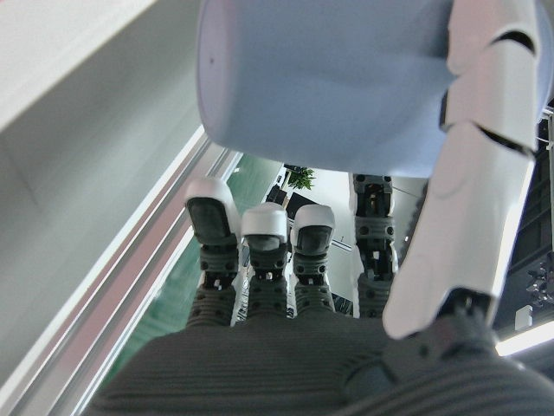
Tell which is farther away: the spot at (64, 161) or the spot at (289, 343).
The spot at (64, 161)
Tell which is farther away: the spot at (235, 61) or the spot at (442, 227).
The spot at (235, 61)
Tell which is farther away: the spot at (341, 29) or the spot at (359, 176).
The spot at (359, 176)
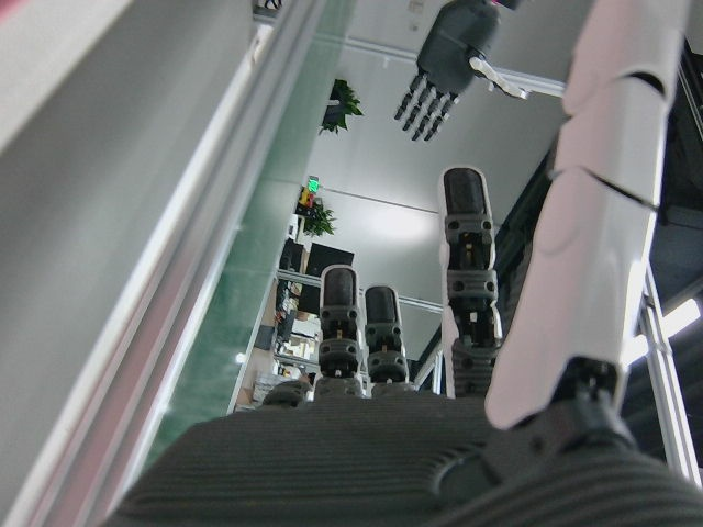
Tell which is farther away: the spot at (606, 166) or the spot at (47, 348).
The spot at (47, 348)
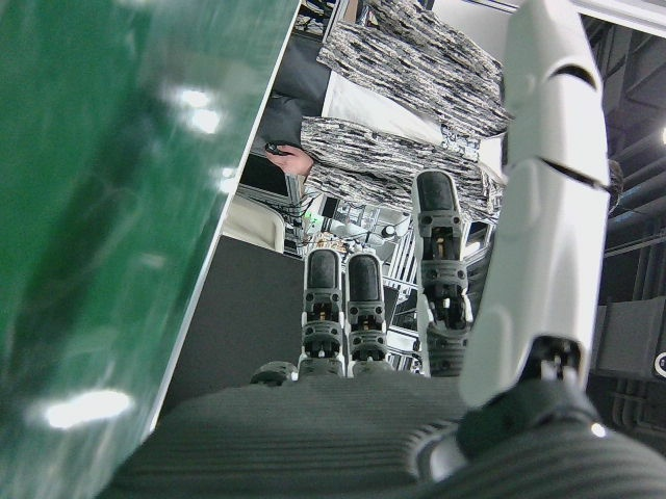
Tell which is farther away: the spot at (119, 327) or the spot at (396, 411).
The spot at (119, 327)
